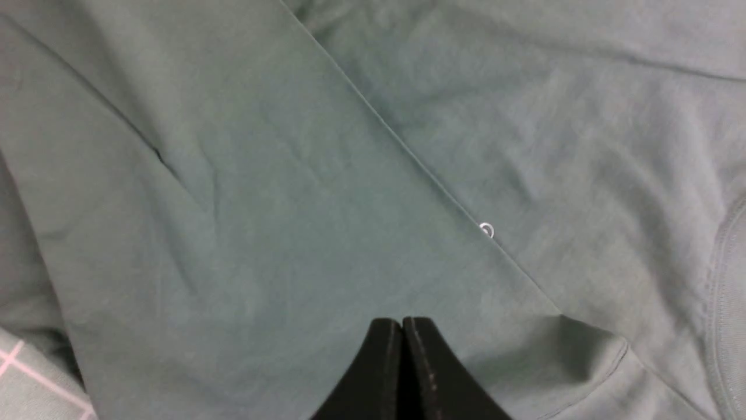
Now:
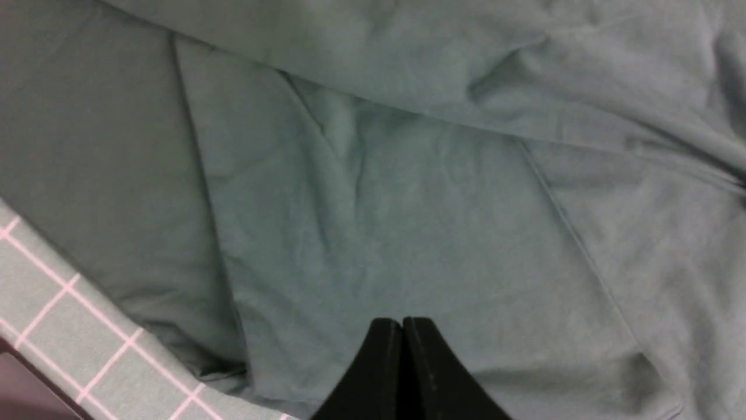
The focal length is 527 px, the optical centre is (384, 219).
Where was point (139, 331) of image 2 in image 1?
[19, 345]
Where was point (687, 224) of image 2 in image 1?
[609, 107]
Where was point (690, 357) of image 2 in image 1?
[650, 249]
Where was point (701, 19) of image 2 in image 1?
out of view
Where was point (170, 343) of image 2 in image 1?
[50, 351]
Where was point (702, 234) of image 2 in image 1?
[628, 114]
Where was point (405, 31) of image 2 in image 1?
out of view
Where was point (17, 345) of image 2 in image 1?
out of view
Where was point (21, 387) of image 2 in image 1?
out of view
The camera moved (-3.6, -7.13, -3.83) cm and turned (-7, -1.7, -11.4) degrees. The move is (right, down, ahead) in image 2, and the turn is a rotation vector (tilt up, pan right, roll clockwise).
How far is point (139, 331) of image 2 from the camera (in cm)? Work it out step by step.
In image 1: (19, 345)
Lens distortion: small
Without the rotation = (19, 345) rotated by (7, 1.7, 11.4) degrees = (35, 207)
Disparity in y = 207 − 331 = -124 px
Pixels from centre = 207 − 219 = -12 px
Depth = (focal length × move down − pixels from centre × move ahead) / disparity = (527 × (-7.13) − (-12) × (-3.83)) / (-124) = (-3757.51 − 45.96) / (-124) = -3803.47 / (-124) = 30.7 cm
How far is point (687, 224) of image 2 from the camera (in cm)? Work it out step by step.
In image 1: (609, 107)
Lens distortion: small
Without the rotation = (609, 107) rotated by (7, 1.7, 11.4) degrees = (660, 87)
Disparity in y = 87 − 224 = -137 px
Pixels from centre = 87 − 219 = -132 px
Depth = (focal length × move down − pixels from centre × move ahead) / disparity = (527 × (-7.13) − (-132) × (-3.83)) / (-137) = (-3757.51 − 505.56) / (-137) = -4263.07 / (-137) = 31.1 cm
